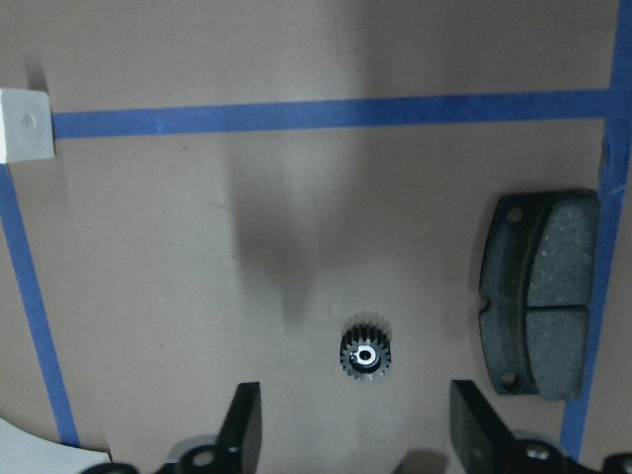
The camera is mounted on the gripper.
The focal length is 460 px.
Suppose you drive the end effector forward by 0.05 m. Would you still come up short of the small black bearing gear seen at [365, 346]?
no
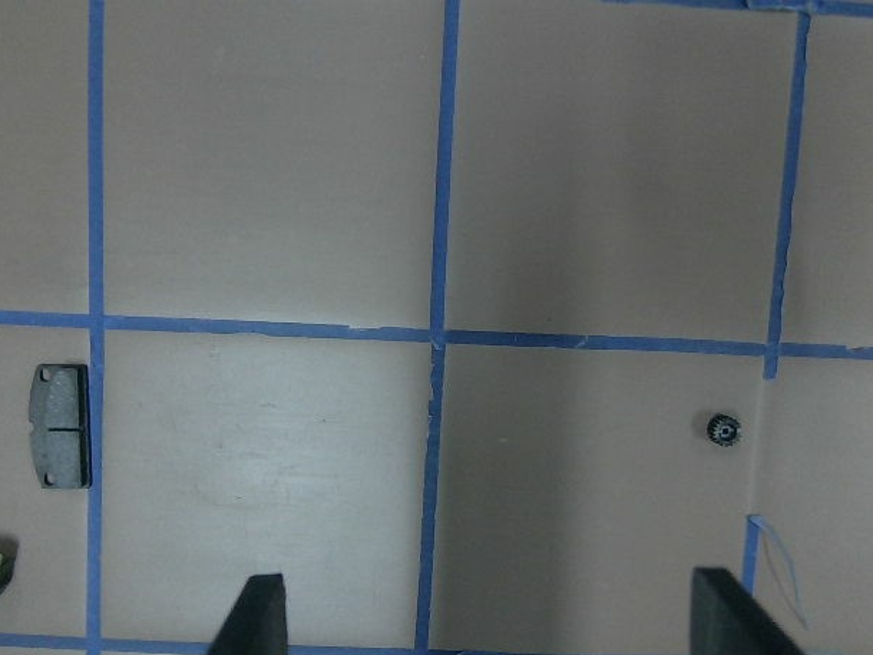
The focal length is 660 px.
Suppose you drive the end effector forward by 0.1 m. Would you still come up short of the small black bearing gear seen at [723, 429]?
yes
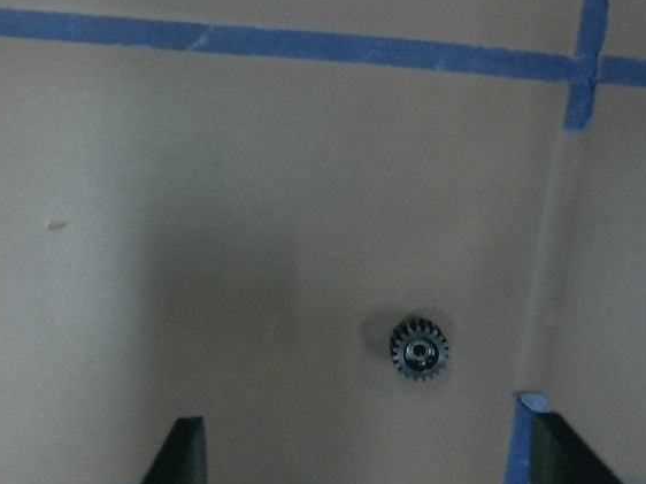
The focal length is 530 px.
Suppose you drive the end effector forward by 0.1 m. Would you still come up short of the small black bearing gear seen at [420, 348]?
no
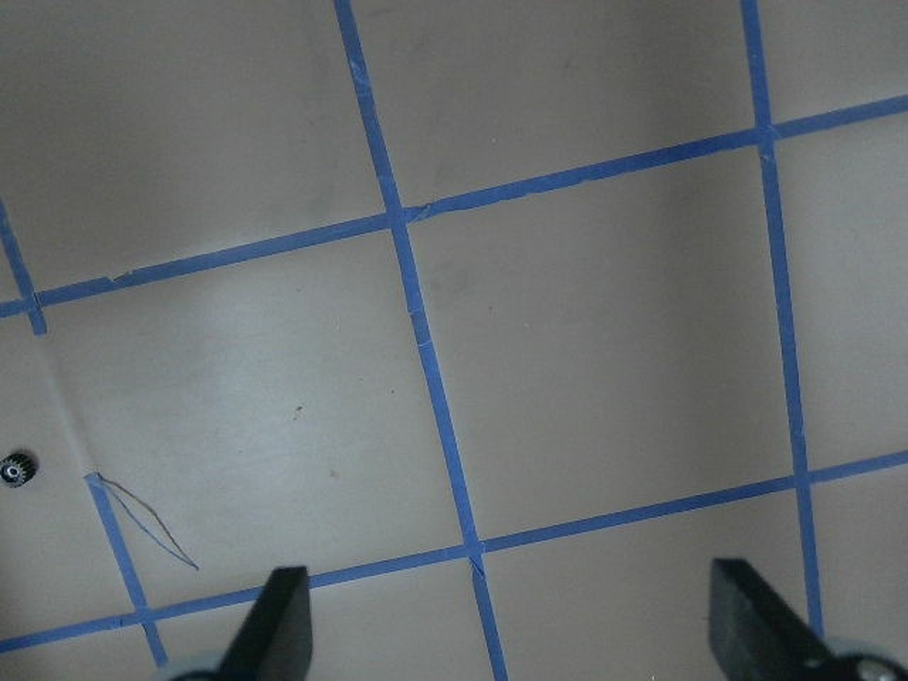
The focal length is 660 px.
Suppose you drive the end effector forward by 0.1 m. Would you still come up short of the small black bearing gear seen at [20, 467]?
yes
